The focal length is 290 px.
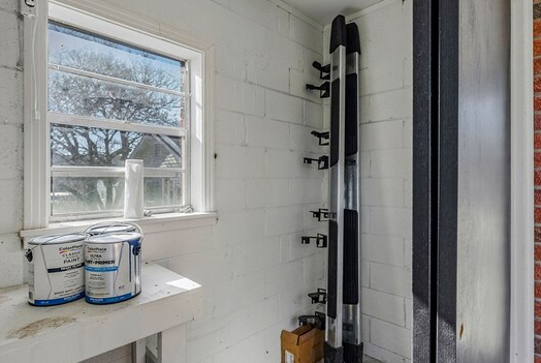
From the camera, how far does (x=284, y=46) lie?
218 centimetres

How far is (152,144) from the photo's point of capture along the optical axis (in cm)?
165

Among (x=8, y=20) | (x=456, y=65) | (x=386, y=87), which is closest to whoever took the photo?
(x=456, y=65)

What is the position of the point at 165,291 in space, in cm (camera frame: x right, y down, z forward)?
(-39, 41, 111)

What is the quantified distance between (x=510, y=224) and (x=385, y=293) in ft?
3.49

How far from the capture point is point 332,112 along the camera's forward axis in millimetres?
2097

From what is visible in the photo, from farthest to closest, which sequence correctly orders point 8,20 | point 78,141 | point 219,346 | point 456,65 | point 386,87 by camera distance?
1. point 386,87
2. point 219,346
3. point 78,141
4. point 8,20
5. point 456,65

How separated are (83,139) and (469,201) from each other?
1.57 meters

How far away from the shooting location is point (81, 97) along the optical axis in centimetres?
142

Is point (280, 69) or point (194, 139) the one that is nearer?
point (194, 139)

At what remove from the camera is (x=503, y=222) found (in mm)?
1103

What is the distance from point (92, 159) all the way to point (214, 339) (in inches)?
47.4

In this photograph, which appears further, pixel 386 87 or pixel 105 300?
pixel 386 87

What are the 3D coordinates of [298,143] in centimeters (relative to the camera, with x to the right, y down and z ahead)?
(23, -30, 229)

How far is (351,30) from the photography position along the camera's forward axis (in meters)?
2.20

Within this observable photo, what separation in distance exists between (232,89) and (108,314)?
55.0 inches

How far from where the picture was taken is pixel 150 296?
1.06 meters

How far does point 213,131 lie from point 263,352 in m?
1.52

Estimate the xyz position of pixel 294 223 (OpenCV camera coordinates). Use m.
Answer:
(0.19, 0.33, 2.25)

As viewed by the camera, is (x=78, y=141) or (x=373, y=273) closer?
(x=78, y=141)

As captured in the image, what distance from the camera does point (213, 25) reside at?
1.76 m

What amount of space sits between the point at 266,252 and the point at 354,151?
0.95 m

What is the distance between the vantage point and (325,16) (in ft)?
7.63
